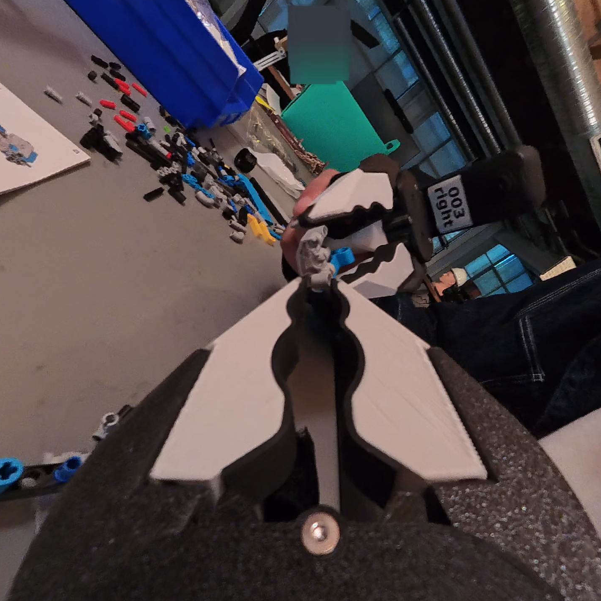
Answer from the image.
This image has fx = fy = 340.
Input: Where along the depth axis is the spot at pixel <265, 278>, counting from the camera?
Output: 38.6 cm
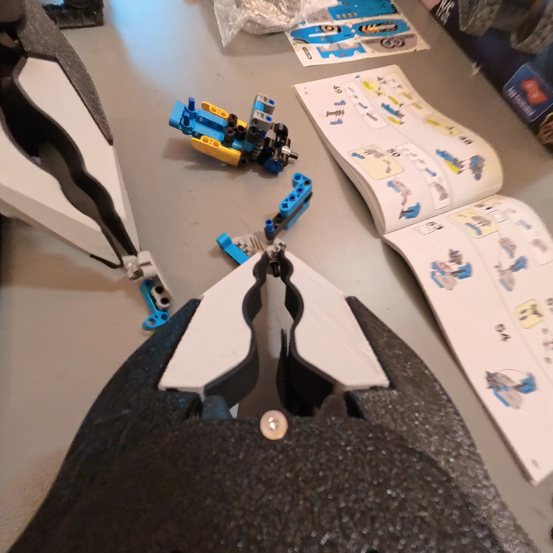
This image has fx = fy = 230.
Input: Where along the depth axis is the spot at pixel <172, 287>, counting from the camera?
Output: 16.4 cm
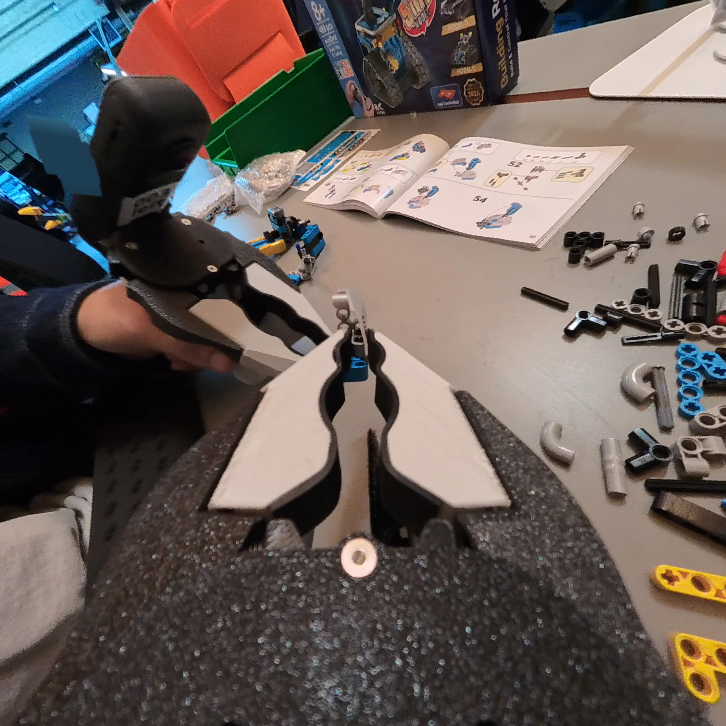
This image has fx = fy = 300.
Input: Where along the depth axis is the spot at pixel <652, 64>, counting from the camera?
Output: 29.3 cm
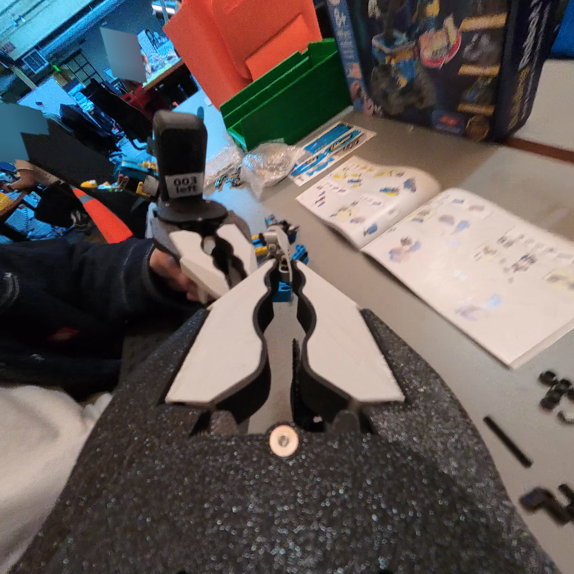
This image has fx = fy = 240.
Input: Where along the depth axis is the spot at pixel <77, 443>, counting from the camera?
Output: 30.3 cm
